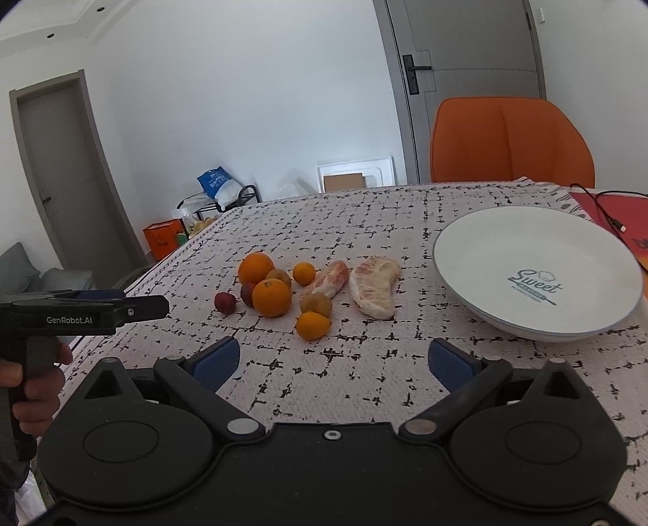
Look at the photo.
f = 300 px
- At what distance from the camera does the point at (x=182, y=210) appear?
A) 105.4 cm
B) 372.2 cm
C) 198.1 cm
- C
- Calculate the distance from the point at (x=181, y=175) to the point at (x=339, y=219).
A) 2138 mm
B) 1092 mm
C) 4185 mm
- A
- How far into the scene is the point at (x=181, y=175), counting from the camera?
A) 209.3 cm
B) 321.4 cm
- A
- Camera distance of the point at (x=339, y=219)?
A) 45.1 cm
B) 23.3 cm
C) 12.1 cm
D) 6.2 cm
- A
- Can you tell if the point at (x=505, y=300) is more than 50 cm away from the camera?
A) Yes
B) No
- B
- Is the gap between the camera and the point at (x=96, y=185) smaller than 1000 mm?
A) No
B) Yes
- A
